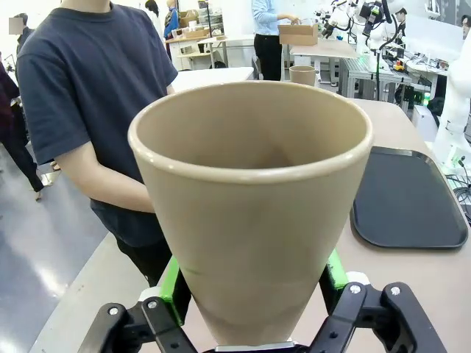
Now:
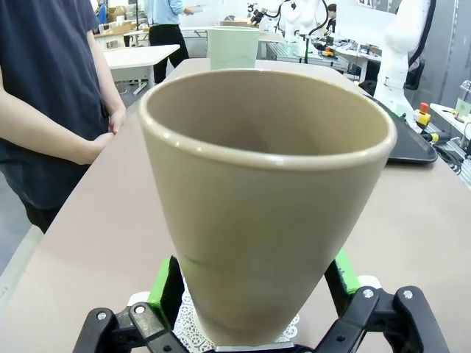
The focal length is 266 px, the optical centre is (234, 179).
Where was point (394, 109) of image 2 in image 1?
[452, 153]
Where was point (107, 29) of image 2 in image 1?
[181, 34]
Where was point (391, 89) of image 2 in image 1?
[452, 133]
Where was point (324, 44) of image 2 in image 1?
[395, 55]
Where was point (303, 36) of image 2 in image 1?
[374, 51]
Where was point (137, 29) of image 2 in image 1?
[211, 35]
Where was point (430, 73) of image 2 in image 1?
out of view
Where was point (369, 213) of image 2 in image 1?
hidden
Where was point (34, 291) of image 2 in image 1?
hidden
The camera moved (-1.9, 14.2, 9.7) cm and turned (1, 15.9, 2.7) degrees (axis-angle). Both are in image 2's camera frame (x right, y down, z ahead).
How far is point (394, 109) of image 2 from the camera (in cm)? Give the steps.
In image 1: (452, 153)
Lens distortion: too large to triangulate
Depth ≈ 82.5 cm
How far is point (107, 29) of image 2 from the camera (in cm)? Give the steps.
In image 1: (181, 34)
Lens distortion: too large to triangulate
Depth ≈ 339.9 cm
